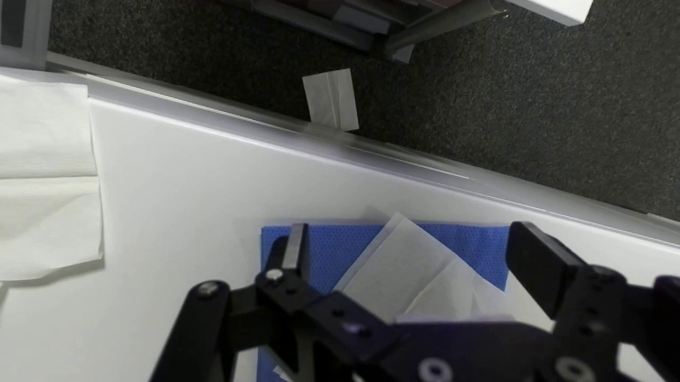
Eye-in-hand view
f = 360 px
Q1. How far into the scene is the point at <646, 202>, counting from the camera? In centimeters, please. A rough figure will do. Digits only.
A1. 149

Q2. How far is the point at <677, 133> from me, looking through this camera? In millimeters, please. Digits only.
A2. 1443

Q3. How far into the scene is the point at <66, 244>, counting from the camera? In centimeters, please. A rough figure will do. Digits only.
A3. 30

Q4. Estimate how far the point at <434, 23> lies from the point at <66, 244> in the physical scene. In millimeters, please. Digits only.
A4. 699

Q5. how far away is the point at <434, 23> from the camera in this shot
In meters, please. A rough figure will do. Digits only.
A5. 0.72

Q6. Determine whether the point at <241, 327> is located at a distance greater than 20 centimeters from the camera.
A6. no

